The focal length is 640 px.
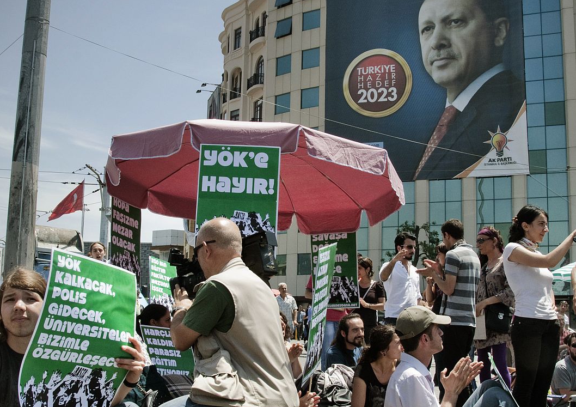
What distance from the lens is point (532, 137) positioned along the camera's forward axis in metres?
38.1

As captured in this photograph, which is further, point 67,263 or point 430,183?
point 430,183

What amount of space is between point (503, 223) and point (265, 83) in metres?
19.4

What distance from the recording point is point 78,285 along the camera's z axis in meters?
3.03

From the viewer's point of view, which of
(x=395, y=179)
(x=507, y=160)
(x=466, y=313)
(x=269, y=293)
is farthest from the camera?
(x=507, y=160)

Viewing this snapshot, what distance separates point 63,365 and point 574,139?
3872 cm

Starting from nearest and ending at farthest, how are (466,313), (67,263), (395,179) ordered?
(67,263) → (466,313) → (395,179)

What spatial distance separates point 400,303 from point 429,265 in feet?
6.27

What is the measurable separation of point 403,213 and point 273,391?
38215 mm

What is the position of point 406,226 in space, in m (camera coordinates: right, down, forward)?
(7.09, 1.40, 37.68)

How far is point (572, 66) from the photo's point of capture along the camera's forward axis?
3759 centimetres

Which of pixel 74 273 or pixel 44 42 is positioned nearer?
pixel 74 273

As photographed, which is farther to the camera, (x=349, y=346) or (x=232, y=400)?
(x=349, y=346)

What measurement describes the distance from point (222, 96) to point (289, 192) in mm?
44484

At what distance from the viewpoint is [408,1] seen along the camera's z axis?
136 ft

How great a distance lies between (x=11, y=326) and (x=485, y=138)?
124 feet

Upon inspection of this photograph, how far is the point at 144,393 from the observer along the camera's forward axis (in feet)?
14.9

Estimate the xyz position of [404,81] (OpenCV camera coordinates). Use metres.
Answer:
(7.36, -7.64, 40.53)

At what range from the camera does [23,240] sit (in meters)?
6.30

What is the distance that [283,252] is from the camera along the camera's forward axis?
144 feet

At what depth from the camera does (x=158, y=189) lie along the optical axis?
839 centimetres

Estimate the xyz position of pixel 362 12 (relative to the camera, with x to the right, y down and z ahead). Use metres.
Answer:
(4.91, -12.43, 42.27)

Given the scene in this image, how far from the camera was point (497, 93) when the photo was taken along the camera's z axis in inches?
1502
